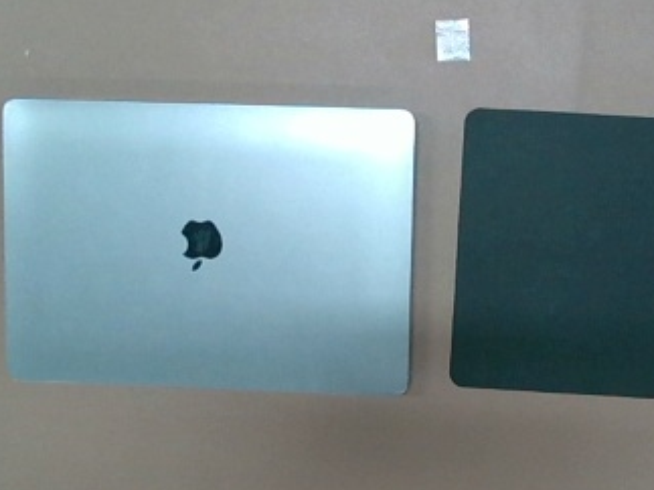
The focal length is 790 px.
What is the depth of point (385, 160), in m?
0.57
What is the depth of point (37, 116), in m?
0.57
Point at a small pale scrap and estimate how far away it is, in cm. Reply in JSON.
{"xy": [450, 33], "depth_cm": 56.8}
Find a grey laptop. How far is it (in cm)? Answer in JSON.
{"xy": [197, 246], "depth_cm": 57.9}
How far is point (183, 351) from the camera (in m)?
0.59
